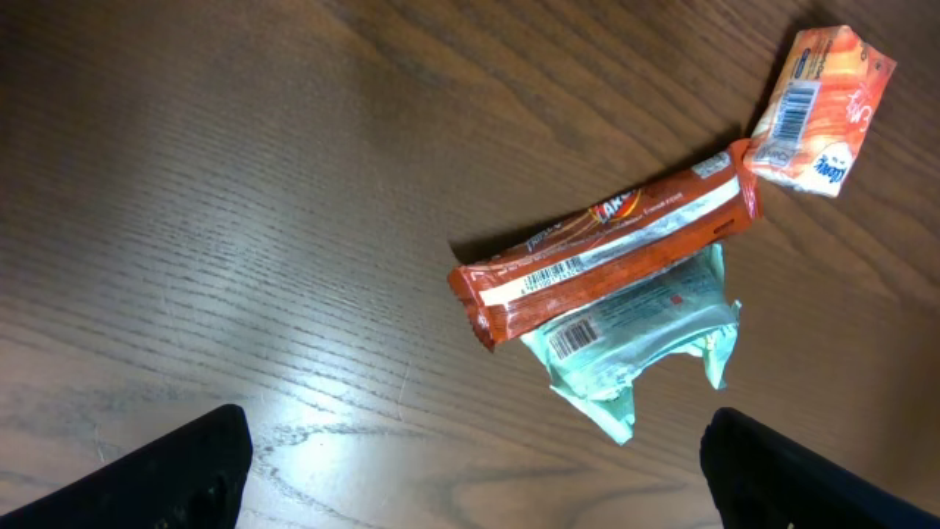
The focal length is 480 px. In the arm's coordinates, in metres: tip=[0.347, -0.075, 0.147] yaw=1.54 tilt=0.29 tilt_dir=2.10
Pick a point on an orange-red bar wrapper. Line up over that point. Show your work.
Orange-red bar wrapper: pixel (638, 232)
Where the gripper would land: (395, 241)
Error right in the picture: about 0.122 m
Error up in the picture: about 0.005 m
Picture right, in the arm's axes = (cos(yaw), sin(yaw)) = (cos(1.54), sin(1.54)) = (0.031, 1.000)
Picture up, in the arm's axes = (-sin(yaw), cos(yaw)) = (-1.000, 0.031)
Move = error right * picture right + error up * picture up = 0.122 * (0.031, 1.000) + 0.005 * (-1.000, 0.031) = (-0.001, 0.122) m
Goal = tip + move = (0.347, -0.075) + (-0.001, 0.122) = (0.346, 0.047) m
Length of the move = sqrt((-0.001)^2 + 0.122^2) = 0.122 m
Already lined up (within 0.02 m)? 0.122 >= 0.02, so no
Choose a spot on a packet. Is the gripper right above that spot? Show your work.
Packet: pixel (811, 130)
Where the gripper would land: (395, 241)
Error right in the picture: about 0.200 m
Error up in the picture: about 0.057 m
Picture right, in the arm's axes = (cos(yaw), sin(yaw)) = (cos(1.54), sin(1.54)) = (0.031, 1.000)
Picture up, in the arm's axes = (-sin(yaw), cos(yaw)) = (-1.000, 0.031)
Move = error right * picture right + error up * picture up = 0.200 * (0.031, 1.000) + 0.057 * (-1.000, 0.031) = (-0.051, 0.202) m
Goal = tip + move = (0.347, -0.075) + (-0.051, 0.202) = (0.296, 0.127) m
Length of the move = sqrt((-0.051)^2 + 0.202^2) = 0.208 m
Lined up (within 0.02 m)? 0.208 >= 0.02, so no
